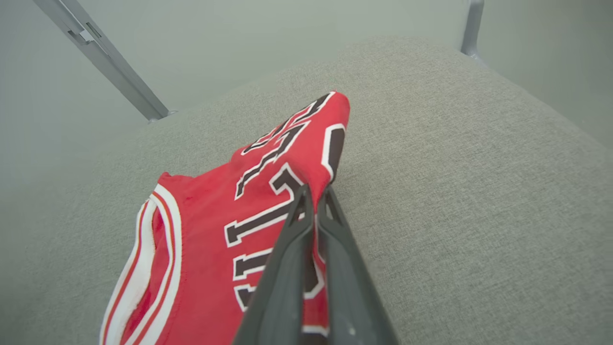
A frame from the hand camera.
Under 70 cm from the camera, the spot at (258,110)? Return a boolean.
true
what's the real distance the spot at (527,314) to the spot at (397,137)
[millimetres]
165 mm
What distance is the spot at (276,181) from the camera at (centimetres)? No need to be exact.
12 cm
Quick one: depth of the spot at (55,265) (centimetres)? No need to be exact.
24 cm
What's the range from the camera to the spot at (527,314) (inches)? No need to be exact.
5 in
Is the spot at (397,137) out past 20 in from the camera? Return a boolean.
false
